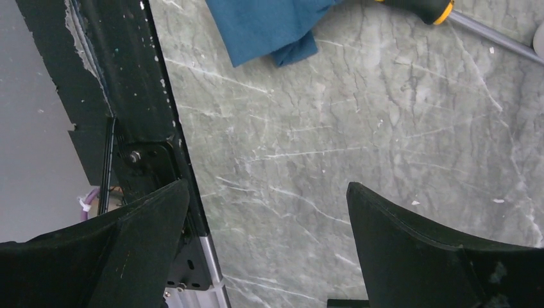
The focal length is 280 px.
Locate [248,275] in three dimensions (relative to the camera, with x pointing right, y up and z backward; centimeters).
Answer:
(-3.5, -14.9, -33.6)

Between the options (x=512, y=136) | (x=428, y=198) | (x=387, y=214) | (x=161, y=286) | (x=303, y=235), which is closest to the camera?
(x=387, y=214)

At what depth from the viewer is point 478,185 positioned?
23.7 centimetres

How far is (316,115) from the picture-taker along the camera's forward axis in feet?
0.771

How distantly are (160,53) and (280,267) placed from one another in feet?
0.838

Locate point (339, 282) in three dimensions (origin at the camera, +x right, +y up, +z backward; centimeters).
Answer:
(7.0, -14.7, -31.5)

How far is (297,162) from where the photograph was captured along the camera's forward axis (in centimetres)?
25.7

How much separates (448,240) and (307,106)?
0.575ft

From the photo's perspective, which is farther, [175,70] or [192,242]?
[192,242]

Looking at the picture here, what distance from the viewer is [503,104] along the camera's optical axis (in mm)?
206

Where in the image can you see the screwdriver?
(436, 9)

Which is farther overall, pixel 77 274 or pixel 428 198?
pixel 428 198

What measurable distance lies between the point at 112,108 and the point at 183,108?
0.239 ft

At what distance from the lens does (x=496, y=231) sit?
25.2cm

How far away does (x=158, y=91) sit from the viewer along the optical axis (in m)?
0.250

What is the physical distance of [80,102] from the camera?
0.266 meters

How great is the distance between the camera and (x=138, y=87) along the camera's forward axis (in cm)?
25.1

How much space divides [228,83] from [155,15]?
78mm
